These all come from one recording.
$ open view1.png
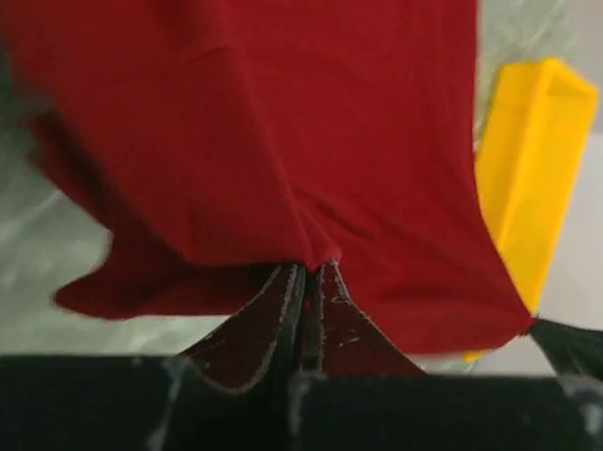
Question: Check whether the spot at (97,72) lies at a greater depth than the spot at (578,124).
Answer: No

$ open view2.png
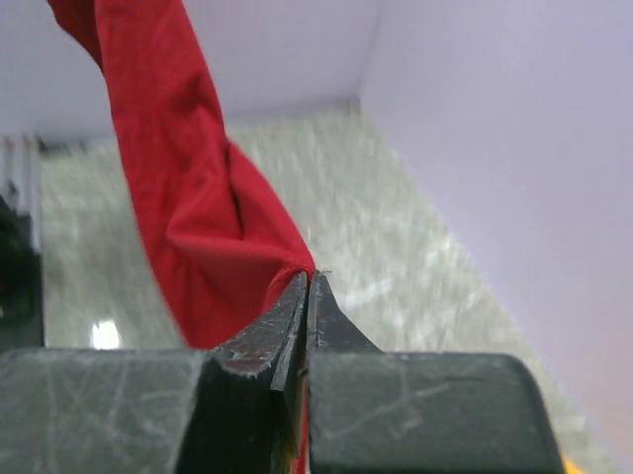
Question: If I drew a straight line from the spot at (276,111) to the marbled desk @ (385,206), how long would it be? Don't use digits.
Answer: Thirty-eight centimetres

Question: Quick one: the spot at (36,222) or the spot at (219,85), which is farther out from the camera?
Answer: The spot at (219,85)

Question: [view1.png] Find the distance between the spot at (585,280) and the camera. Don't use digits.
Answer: Ninety centimetres

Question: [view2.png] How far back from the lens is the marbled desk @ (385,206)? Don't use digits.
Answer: Seventy-eight centimetres

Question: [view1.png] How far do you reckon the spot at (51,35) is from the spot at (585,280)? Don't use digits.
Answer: Ninety-one centimetres

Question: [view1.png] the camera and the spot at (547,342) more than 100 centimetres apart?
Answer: No

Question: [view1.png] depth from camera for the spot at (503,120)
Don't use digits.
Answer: Sixty-two centimetres

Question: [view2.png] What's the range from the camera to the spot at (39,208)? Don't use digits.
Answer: Sixty-six centimetres

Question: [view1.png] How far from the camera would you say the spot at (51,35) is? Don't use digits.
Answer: Twenty-three centimetres

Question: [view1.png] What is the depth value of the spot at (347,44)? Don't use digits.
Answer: Thirty-nine centimetres

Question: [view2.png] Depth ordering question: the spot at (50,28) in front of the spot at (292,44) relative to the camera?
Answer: Yes

